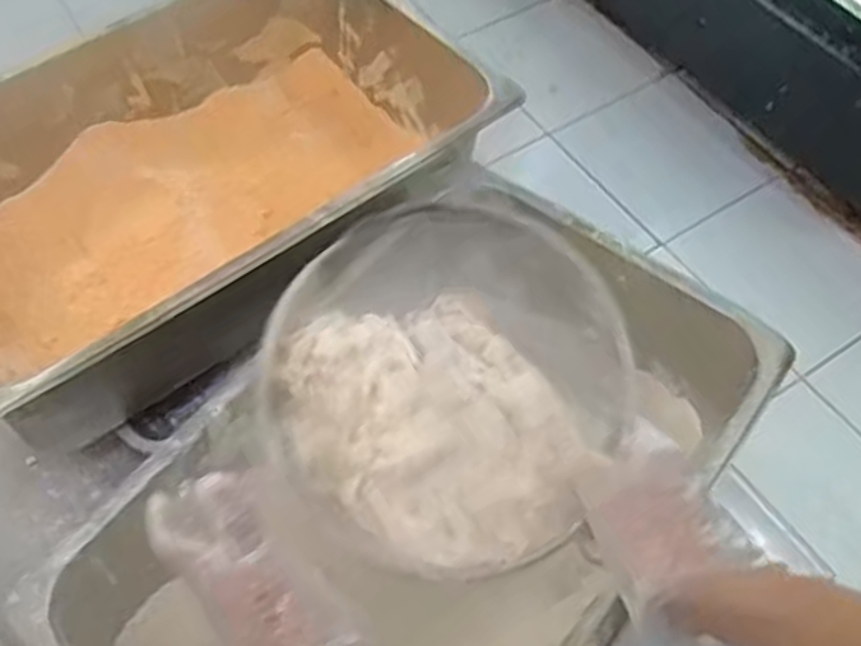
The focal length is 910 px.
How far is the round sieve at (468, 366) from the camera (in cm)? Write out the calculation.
Endpoints: (255, 390), (636, 390)
Physical size ≈ 25.0 cm
Apparent size = 636 - 255 = 381 px
Depth = focal length · physical size / apparent size = 910 · 25.0 / 381 = 59.7 cm
